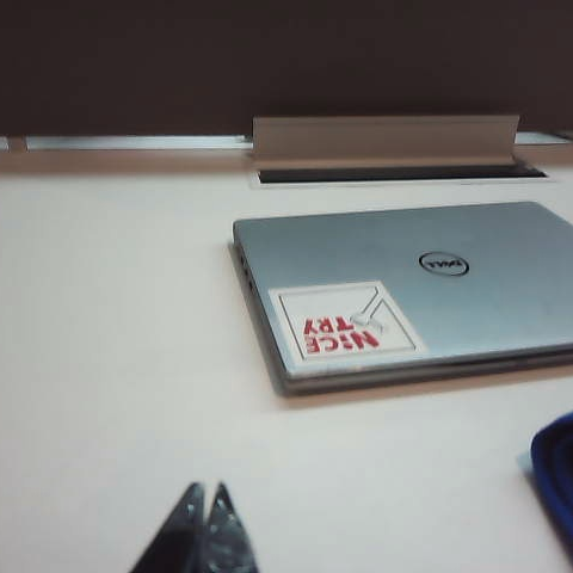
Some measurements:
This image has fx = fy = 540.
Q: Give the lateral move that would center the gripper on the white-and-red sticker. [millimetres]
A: 70 to the right
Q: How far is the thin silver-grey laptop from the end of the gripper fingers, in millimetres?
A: 326
